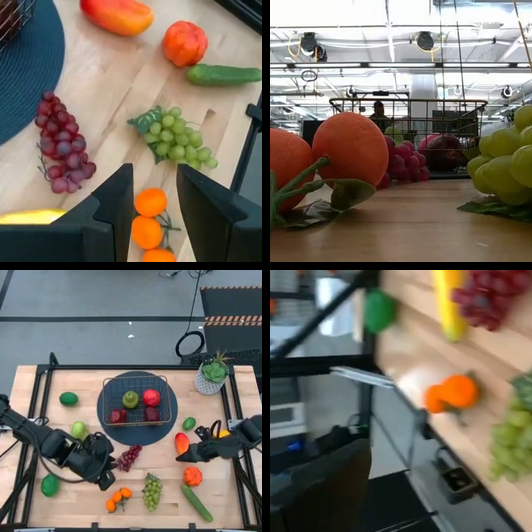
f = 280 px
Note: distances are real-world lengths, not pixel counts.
pixel (422, 296) to pixel (348, 520) straight line ... 17.9 inches
pixel (531, 376) range from camera ... 10.2 inches
excess range of pixel (399, 327) relative to pixel (422, 296) ... 4.0 inches
